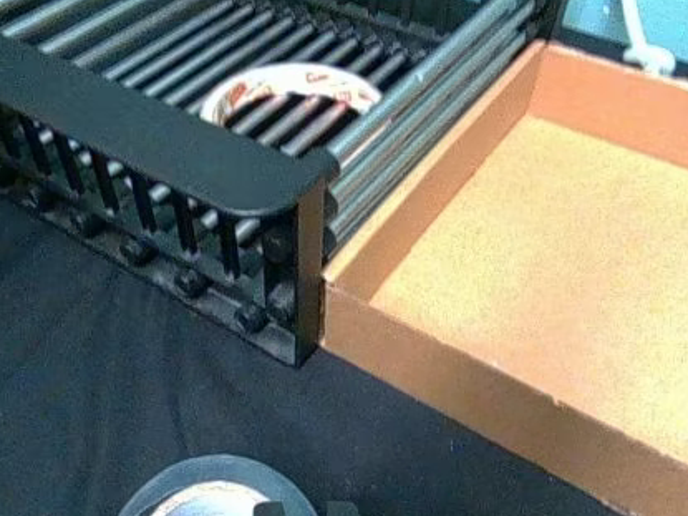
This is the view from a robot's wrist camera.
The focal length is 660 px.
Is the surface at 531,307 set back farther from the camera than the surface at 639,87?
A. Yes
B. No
B
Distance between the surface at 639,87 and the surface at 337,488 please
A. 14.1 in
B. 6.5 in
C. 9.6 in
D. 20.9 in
C
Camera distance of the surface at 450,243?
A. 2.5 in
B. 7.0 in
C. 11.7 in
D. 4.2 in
C
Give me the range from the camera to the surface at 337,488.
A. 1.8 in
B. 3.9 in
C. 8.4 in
C
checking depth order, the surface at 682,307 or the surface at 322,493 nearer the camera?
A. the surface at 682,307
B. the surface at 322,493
B
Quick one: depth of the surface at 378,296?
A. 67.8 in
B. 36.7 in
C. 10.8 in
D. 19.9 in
C
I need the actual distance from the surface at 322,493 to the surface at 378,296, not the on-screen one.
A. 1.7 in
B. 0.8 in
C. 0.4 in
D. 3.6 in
D
